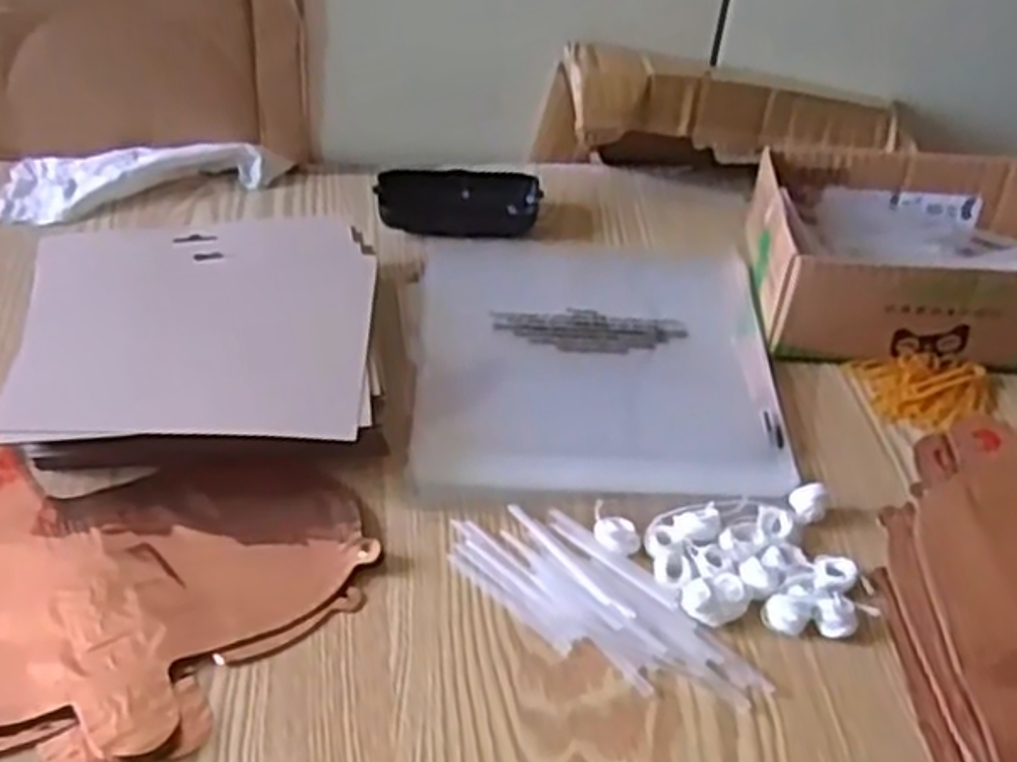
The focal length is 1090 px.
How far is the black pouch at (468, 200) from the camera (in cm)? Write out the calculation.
Opposite edges: (376, 201), (541, 201)
True span ~ 11.3 cm
Span in the image = 541 - 376 = 165 px
Distance from the camera = focal length * true span / span in the image = 1090 * 11.3 / 165 = 74.6 cm
